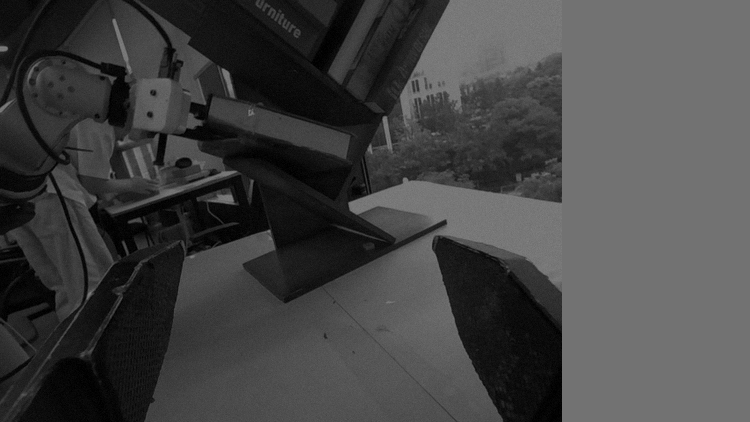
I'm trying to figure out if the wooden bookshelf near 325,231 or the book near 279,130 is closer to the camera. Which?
book
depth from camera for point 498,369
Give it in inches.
2.8
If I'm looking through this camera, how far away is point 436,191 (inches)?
26.4
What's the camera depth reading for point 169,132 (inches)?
13.0
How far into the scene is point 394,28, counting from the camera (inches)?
16.7
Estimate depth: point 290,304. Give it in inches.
16.9
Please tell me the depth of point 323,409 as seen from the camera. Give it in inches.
10.4
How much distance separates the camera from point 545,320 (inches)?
2.4
